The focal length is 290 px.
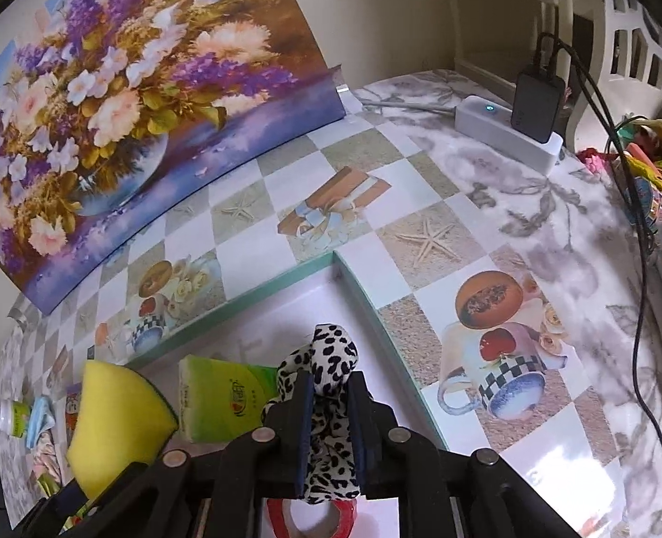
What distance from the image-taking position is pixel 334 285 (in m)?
0.209

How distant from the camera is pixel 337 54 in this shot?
0.337 m

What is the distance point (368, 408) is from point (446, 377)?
9.7 cm

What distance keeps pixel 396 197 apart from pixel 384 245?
0.051 meters

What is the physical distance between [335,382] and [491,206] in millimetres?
195

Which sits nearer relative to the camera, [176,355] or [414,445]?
[414,445]

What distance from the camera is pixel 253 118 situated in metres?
0.294

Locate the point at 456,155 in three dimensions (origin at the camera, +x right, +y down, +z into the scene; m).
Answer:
(0.122, -0.114, 0.251)

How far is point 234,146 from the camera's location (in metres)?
0.308

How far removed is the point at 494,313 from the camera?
0.172 meters

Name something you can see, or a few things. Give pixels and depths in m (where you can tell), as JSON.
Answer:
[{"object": "sponge", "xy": [117, 414], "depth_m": 0.110}, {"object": "green tissue pack", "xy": [220, 395]}, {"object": "power strip", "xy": [508, 131], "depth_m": 0.222}, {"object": "red tape roll", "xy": [315, 532], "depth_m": 0.124}]

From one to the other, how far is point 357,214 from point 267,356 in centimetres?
13.5

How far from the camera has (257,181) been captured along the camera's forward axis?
0.296 m

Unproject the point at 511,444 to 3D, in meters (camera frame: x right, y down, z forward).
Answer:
(0.113, 0.103, 0.127)

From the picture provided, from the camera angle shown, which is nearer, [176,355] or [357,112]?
[176,355]

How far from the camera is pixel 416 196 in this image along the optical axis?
0.772 feet

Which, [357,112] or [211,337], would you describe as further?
[357,112]

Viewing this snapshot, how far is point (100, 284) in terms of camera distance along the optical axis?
0.998 feet
